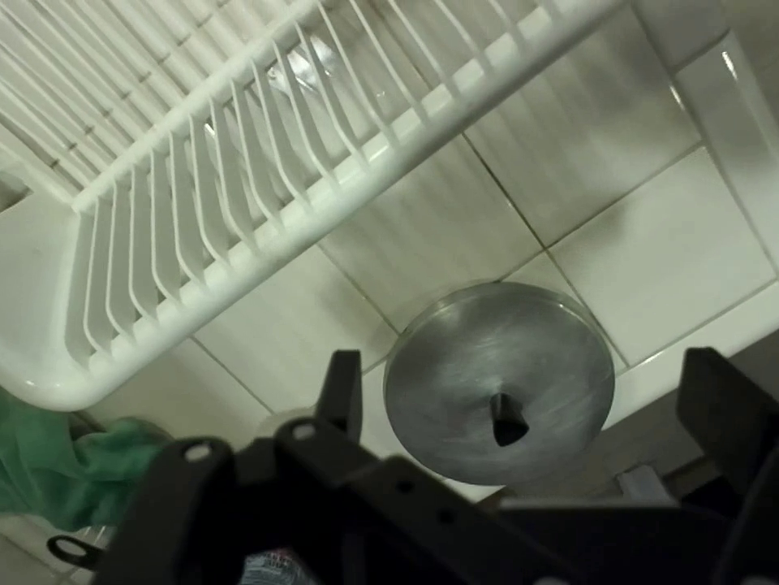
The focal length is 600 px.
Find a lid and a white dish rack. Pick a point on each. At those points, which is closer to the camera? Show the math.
Lid: pixel (486, 358), depth ≈ 37.8 cm
White dish rack: pixel (332, 204), depth ≈ 24.8 cm
Compare the depths: 24.8 < 37.8
Closer to the camera: white dish rack
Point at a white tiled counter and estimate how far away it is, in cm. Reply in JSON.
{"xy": [660, 252], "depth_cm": 37.5}
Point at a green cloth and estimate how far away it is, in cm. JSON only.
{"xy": [36, 455], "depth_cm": 40.4}
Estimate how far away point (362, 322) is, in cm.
39.7
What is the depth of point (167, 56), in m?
0.325
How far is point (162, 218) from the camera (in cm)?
29.4
